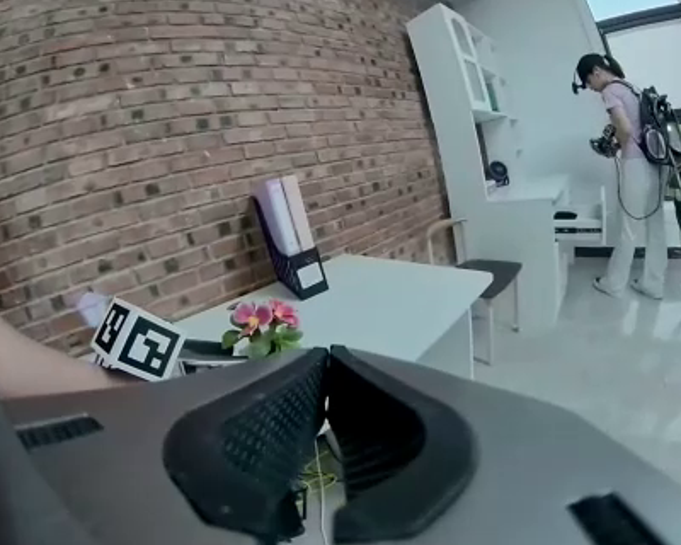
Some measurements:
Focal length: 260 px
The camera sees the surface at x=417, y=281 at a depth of 65.3 centimetres.
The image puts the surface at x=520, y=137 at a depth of 172.5 centimetres.
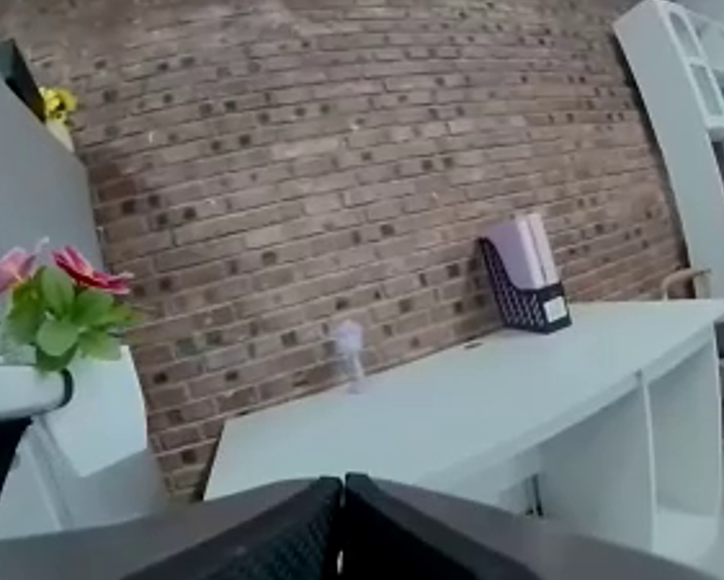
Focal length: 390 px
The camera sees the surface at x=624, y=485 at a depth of 78.6 centimetres.
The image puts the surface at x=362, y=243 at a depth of 114.8 centimetres.
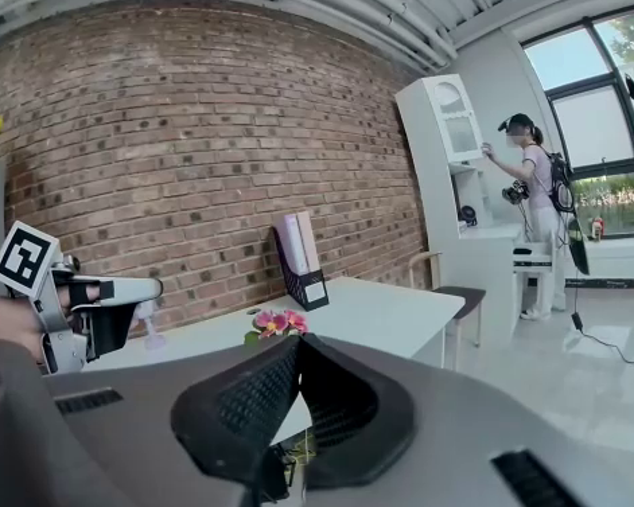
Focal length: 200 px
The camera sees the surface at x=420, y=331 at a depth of 44.2 centimetres.
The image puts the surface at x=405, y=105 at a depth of 123.1 centimetres.
